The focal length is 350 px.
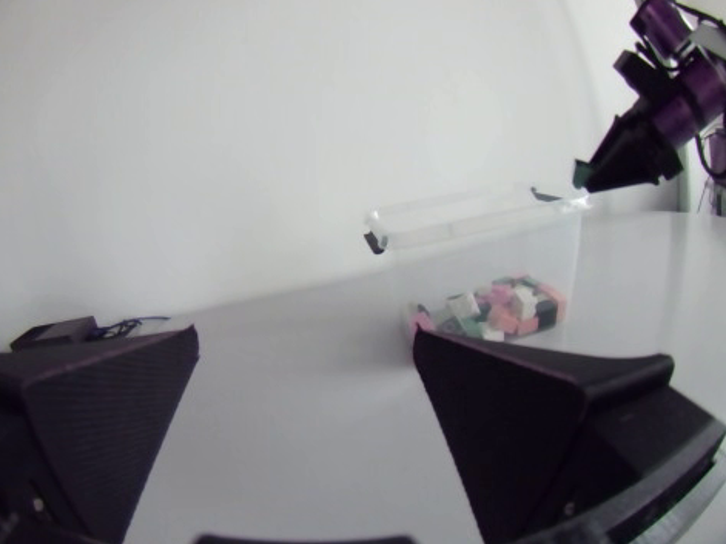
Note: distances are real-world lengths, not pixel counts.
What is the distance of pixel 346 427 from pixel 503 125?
0.774 m

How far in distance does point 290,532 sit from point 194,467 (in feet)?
0.448

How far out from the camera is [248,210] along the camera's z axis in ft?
2.309

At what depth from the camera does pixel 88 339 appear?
0.595 meters

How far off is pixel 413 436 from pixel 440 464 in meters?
0.046

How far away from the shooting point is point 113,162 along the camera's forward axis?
600mm

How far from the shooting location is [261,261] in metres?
0.740

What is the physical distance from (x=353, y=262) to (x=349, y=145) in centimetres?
25.9

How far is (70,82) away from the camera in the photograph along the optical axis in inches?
20.02

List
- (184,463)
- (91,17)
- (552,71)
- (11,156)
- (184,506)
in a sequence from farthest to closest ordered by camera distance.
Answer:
(552,71) > (11,156) > (91,17) > (184,463) > (184,506)

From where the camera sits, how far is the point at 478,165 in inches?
31.11

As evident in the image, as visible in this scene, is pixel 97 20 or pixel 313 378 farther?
pixel 97 20

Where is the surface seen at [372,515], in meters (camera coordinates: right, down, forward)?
(0.016, 0.198, 0.236)

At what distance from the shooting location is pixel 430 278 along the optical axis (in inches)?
14.89

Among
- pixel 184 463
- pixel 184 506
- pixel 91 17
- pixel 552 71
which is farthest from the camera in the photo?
pixel 552 71

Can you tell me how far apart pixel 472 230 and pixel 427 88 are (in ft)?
1.702

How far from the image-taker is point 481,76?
729 mm

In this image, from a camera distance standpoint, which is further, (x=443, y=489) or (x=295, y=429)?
(x=295, y=429)

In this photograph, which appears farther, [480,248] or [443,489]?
[480,248]

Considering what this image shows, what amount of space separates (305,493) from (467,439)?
0.252 metres

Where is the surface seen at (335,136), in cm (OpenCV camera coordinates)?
(-5.3, -28.7, 69.9)

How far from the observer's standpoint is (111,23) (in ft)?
1.621

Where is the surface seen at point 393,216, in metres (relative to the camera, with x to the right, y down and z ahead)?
(0.047, -0.081, 0.512)
